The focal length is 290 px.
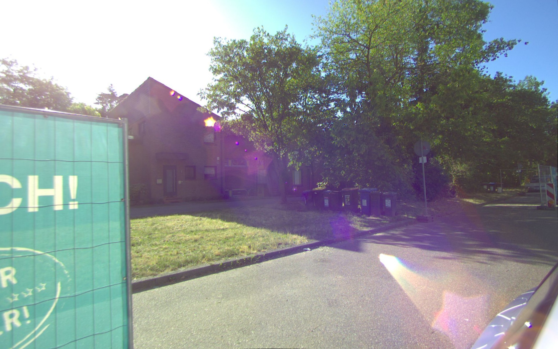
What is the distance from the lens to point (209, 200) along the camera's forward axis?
818 inches

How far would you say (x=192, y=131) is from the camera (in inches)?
885

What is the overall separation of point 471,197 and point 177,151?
19.9 m

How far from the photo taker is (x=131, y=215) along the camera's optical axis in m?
13.1

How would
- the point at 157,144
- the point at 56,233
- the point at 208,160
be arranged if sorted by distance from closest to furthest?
1. the point at 56,233
2. the point at 157,144
3. the point at 208,160

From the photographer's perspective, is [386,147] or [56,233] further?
[386,147]

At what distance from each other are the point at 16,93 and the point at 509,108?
5435 cm

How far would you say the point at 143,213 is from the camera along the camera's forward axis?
13971 millimetres

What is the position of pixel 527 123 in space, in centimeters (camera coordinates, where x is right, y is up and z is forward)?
(2581, 469, 2957)

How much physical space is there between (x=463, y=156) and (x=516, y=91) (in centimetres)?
1833

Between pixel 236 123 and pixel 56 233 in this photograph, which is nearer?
pixel 56 233

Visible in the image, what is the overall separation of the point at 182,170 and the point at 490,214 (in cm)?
1877

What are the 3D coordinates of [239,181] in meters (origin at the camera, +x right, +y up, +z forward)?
(-3.46, -0.94, 27.61)

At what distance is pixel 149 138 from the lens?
2042cm

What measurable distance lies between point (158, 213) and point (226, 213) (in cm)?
339

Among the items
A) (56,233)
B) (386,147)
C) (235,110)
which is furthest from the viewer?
(235,110)

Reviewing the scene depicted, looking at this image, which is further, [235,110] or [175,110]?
[175,110]

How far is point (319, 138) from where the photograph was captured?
1231cm

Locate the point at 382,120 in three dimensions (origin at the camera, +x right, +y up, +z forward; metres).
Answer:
(4.30, 1.96, 11.54)

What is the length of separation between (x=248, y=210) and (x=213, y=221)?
364 centimetres

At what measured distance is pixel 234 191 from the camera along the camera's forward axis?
30118 mm

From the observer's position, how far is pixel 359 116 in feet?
31.8

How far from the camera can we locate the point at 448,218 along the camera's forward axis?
419 inches
